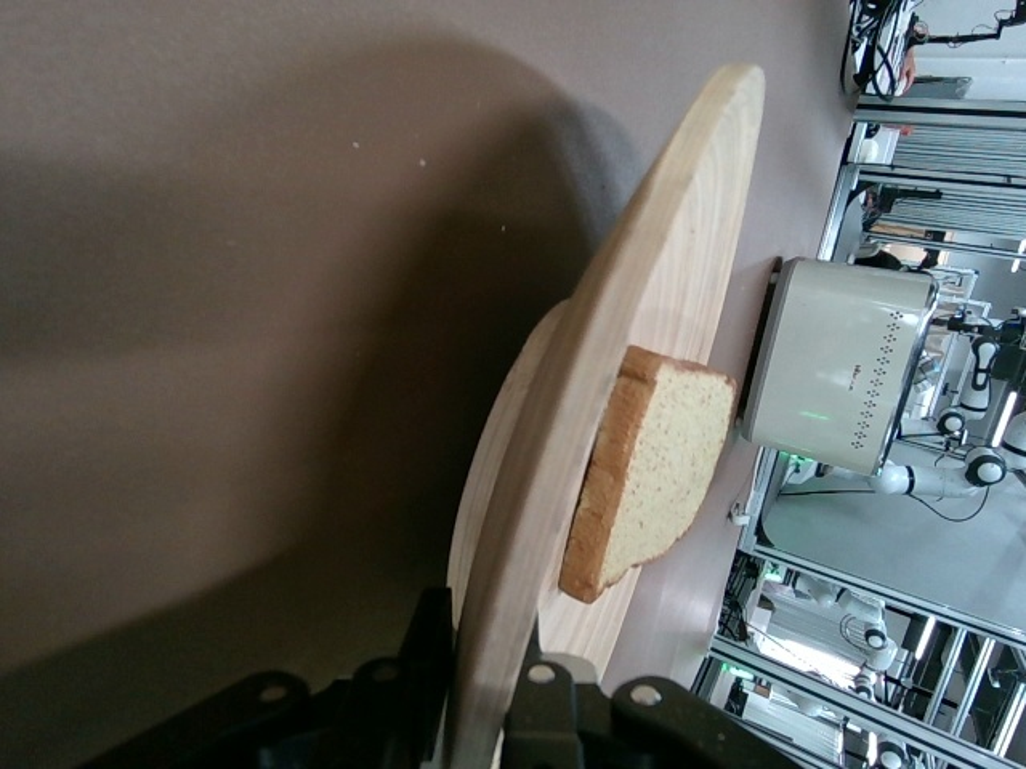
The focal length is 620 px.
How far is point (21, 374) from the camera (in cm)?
9.5
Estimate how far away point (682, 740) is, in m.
0.097
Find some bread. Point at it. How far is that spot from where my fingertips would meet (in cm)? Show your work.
Where the fingertips would meet: at (479, 626), depth ≈ 16.4 cm
Bread: at (667, 417), depth ≈ 21.9 cm
Ahead = object depth - fingertip depth = 21.9 - 16.4 = 5.5 cm
Right of the fingertips ≈ 6.3 cm
Down from the fingertips ≈ -5.3 cm
Distance = √(ahead² + right² + down²) = √(5.5² + 6.3² + (-5.3)²) = 9.9 cm
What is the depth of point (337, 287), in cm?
14.6
